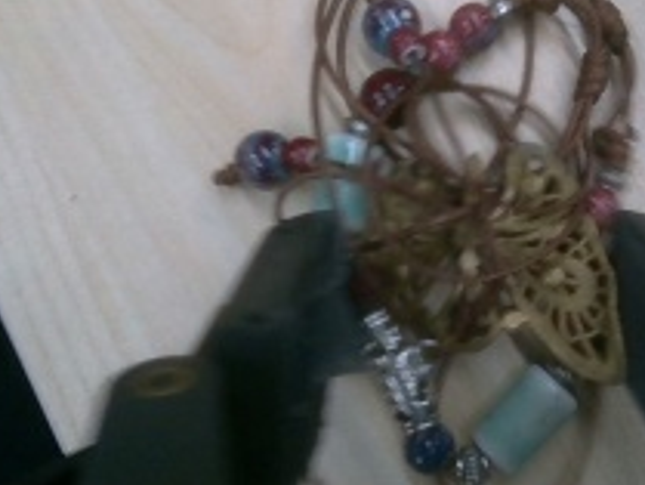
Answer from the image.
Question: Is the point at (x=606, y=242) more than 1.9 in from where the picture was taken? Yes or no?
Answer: Yes.

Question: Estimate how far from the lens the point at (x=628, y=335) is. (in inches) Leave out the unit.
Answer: 3.4

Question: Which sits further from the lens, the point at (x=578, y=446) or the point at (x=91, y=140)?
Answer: point at (x=91, y=140)

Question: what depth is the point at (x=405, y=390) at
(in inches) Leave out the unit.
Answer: 4.2

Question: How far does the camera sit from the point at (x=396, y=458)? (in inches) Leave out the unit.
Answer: 4.4

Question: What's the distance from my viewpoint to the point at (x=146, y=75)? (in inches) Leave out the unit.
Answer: 5.0

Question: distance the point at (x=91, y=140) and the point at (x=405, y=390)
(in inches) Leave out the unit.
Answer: 2.8

